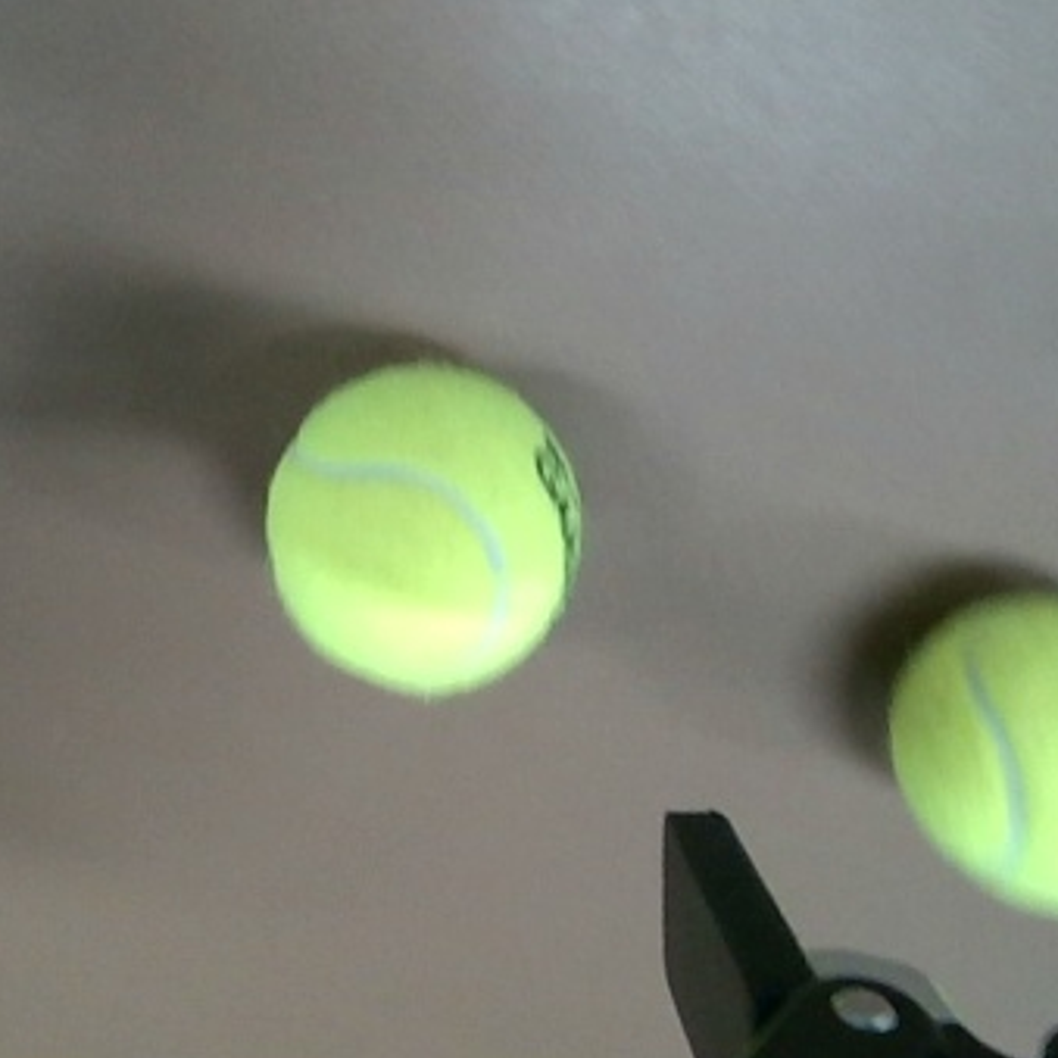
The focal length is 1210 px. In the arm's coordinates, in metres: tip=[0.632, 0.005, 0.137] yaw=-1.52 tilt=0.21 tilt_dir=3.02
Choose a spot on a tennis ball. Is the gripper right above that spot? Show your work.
Tennis ball: pixel (426, 504)
Spot straight below the gripper: (343, 574)
Offset right in the image ≈ 0.017 m
Offset up in the image ≈ 0.014 m
Image right, in the arm's axes = (cos(yaw), sin(yaw)) = (cos(-1.52), sin(-1.52)) = (0.051, -0.999)
Image up, in the arm's axes = (-sin(yaw), cos(yaw)) = (0.999, 0.051)
Move = offset right · image right + offset up · image up = 0.017 · (0.051, -0.999) + 0.014 · (0.999, 0.051) = (0.015, -0.016) m
Goal = tip + move = (0.632, 0.005) + (0.015, -0.016) = (0.647, -0.011) m
Length of the move = √(0.015² + (-0.016)²) = 0.022 m
Lined up (within 0.02 m)? 0.022 ≥ 0.02, so no
